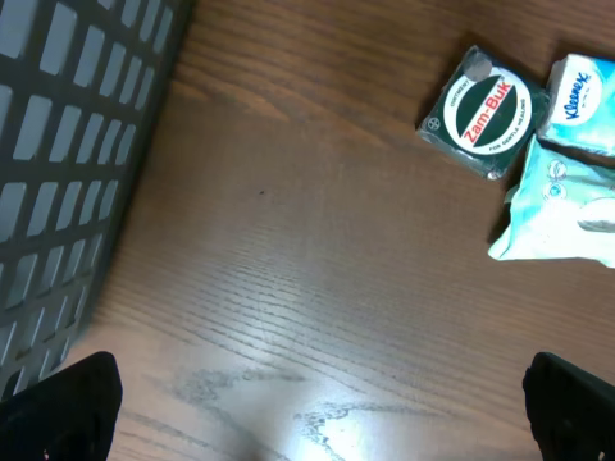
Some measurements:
1. Tell me if pixel column 210, row 380 is nearer to the camera than 0.63 metres.
yes
2. Tell me if pixel column 332, row 227 is nearer to the camera than 0.2 metres.
no
3. Tell me if pixel column 150, row 62 is nearer to the camera than 0.37 metres.
yes
